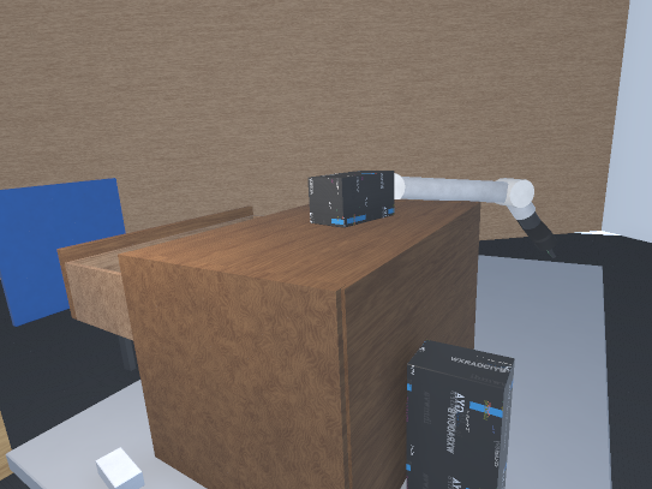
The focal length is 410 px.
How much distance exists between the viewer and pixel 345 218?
57.3cm

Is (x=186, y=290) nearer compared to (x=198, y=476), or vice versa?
(x=186, y=290)

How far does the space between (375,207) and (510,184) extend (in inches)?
21.60

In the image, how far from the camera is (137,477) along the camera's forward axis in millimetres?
498

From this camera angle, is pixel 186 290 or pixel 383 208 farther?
pixel 383 208

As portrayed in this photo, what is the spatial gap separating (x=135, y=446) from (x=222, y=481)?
187 millimetres

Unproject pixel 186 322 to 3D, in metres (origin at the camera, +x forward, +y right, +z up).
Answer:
(0.442, -0.156, -0.087)

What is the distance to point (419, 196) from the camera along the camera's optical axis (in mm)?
962

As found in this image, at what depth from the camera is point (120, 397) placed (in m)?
0.70

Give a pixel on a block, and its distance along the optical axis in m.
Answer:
(120, 473), 0.497 m

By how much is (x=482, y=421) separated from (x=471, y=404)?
1.8cm

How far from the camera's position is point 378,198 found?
62.0 centimetres

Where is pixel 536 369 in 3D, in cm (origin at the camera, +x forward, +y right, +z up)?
(74.5, 37.4, -22.4)

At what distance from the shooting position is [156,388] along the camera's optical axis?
51.0cm

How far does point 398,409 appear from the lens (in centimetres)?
46.3

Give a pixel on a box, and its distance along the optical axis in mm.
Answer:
[351, 197], 576 mm

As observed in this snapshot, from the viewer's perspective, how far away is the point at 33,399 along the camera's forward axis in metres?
1.75

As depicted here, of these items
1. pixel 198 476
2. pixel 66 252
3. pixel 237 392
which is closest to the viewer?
pixel 237 392

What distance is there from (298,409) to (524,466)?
1.113 feet
